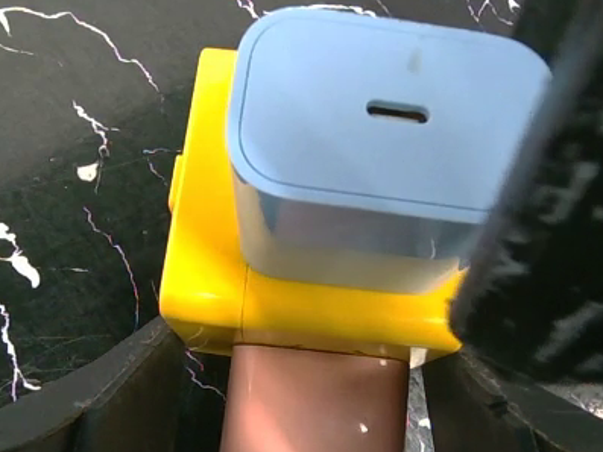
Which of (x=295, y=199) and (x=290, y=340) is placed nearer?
(x=295, y=199)

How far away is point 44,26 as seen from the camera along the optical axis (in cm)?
18.9

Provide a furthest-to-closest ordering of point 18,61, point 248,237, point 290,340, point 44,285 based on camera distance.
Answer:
point 18,61, point 44,285, point 290,340, point 248,237

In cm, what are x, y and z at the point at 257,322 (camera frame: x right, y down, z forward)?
(-0.8, 1.8, 11.0)

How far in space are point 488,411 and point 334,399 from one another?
0.113 feet

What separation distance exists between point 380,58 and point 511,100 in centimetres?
1.8

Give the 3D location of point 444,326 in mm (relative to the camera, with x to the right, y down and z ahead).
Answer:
(27, 19, 111)

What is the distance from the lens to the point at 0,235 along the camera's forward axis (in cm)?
16.6

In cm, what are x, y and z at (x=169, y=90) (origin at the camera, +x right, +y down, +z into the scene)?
(-4.1, -4.2, 18.7)

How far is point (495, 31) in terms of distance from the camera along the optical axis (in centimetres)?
20.9

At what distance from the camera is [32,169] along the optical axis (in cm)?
17.3

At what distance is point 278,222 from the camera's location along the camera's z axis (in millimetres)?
80

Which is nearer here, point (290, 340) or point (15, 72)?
point (290, 340)

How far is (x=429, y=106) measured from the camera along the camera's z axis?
75 mm

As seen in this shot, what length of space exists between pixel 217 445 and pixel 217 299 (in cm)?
6.4

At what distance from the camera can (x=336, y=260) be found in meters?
0.094

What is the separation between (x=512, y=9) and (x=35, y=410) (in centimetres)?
20.0

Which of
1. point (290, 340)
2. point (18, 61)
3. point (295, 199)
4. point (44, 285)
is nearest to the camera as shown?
point (295, 199)

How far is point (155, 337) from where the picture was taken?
0.126 metres

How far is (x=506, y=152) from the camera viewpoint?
74 millimetres

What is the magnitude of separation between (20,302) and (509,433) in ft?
0.429

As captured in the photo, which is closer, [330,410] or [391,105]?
[391,105]

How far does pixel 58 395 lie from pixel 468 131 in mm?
73
